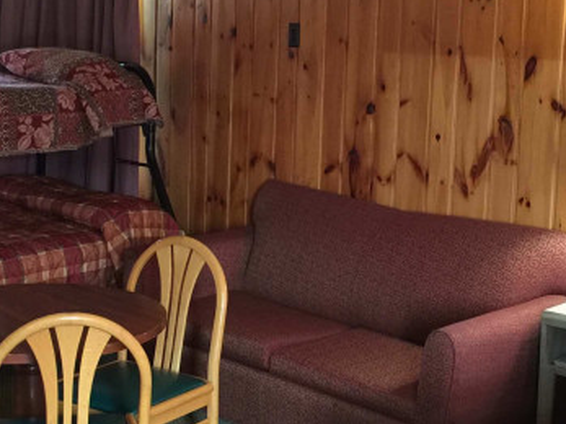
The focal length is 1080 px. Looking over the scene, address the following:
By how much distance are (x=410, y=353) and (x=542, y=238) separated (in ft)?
2.05

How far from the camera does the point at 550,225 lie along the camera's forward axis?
157 inches

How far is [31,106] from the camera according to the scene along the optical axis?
15.6ft

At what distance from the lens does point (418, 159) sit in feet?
14.4

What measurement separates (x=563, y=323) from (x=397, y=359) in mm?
602

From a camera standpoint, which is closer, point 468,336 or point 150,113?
point 468,336

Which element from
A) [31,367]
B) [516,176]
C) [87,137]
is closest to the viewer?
[31,367]

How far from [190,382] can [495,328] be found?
38.9 inches

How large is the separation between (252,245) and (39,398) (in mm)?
1570

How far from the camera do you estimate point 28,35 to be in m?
5.68

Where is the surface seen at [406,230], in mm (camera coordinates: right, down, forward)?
(486, 72, 4234)

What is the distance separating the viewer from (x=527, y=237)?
12.8ft

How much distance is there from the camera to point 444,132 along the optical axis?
4286mm

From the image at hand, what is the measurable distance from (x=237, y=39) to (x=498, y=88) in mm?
1483

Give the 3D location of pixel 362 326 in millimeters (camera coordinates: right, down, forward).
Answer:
(314, 451, 4263)

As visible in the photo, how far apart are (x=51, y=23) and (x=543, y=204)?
296 cm

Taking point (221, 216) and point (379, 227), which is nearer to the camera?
point (379, 227)

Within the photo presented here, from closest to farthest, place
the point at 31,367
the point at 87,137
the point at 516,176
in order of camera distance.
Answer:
the point at 31,367 → the point at 516,176 → the point at 87,137

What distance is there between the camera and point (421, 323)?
13.3ft

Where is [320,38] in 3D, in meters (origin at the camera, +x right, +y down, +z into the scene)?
(0.17, -0.77, 4.72)

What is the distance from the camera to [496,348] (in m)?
3.47

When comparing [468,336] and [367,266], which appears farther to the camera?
[367,266]

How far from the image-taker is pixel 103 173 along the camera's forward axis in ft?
18.4
